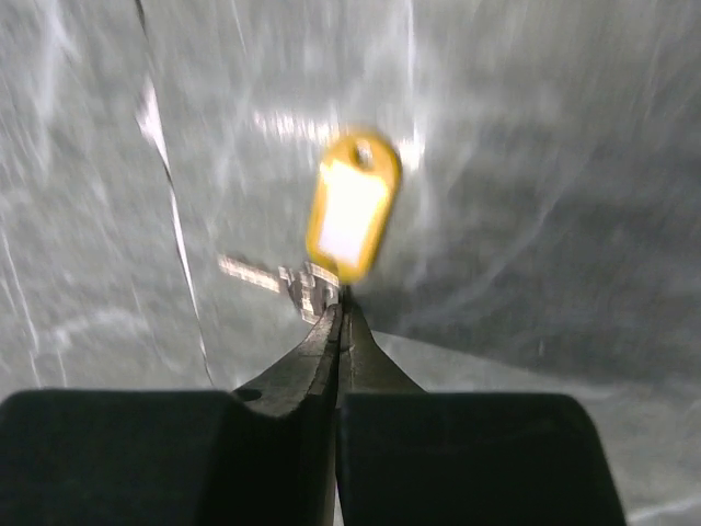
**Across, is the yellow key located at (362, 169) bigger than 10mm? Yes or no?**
yes

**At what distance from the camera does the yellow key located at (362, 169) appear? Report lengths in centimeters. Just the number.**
11.8

